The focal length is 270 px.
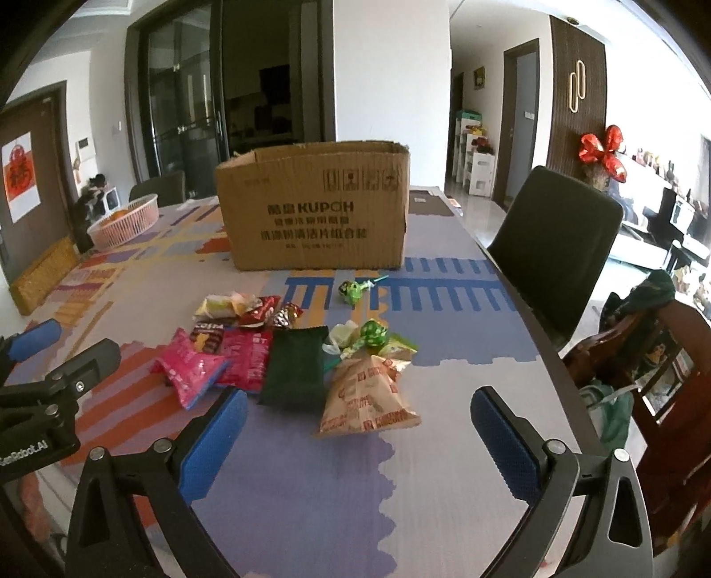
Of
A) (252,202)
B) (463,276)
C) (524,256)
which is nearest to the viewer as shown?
(252,202)

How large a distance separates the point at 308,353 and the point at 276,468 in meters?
0.100

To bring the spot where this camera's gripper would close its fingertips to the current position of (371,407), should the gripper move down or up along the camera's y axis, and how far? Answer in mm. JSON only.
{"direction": "down", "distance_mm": 26}

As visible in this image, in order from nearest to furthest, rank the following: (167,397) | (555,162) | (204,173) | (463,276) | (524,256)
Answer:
(167,397)
(463,276)
(524,256)
(204,173)
(555,162)

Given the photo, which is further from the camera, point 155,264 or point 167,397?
point 155,264

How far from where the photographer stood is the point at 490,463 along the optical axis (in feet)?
0.511

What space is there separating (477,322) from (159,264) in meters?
0.514

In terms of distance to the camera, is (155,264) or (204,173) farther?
(204,173)

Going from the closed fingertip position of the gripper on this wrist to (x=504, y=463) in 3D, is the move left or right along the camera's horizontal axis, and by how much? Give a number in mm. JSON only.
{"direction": "right", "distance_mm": 48}

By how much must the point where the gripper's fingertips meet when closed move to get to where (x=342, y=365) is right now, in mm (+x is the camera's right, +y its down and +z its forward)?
(-15, 11, 86)

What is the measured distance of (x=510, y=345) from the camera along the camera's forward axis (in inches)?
9.61

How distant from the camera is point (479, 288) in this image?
31.9 centimetres

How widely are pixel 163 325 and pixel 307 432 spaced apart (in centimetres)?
23.2

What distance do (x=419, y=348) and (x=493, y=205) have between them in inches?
133.32

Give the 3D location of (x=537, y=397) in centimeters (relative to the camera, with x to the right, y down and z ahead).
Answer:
(15.5, 7.9, 19.4)

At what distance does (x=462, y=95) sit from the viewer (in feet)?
11.166

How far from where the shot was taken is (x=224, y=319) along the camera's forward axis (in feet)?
0.903

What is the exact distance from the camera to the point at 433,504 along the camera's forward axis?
0.137 metres

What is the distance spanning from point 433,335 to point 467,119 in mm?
4149

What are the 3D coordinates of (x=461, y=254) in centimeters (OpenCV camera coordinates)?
(15.3, -7.8, 38.7)

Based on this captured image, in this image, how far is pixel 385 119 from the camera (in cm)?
117.6

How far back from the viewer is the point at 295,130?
57.49 inches

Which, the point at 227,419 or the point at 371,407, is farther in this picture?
the point at 371,407

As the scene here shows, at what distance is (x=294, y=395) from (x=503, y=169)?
3705 millimetres

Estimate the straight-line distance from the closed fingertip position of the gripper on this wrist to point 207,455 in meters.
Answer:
0.080

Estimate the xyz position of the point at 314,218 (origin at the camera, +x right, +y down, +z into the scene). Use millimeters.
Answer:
(-52, -101, 305)

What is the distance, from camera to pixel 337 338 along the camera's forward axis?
24.3cm
